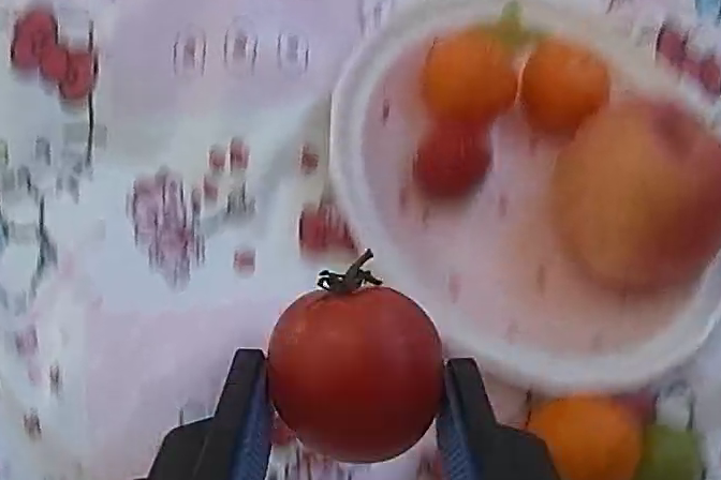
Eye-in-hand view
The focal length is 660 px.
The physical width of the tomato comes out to 3 centimeters.
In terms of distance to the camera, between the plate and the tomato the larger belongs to the plate.
